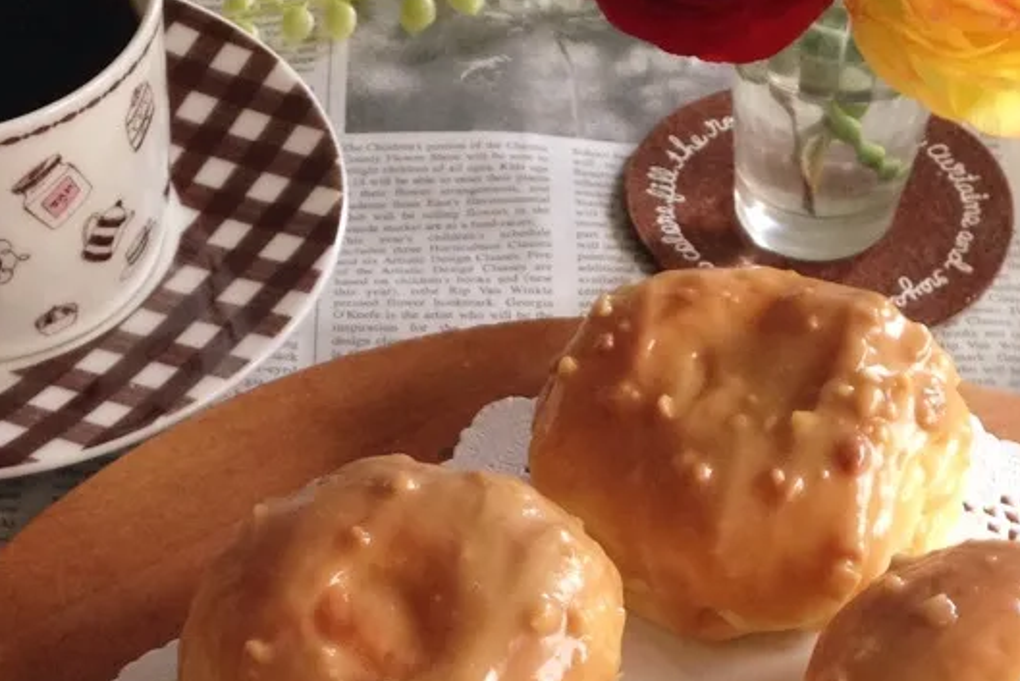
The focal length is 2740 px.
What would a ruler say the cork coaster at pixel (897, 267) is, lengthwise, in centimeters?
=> about 7.9 centimetres
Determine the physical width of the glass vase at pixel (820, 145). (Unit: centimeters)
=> about 3.5 centimetres
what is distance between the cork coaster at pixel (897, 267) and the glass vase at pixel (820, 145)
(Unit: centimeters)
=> about 3.6 centimetres
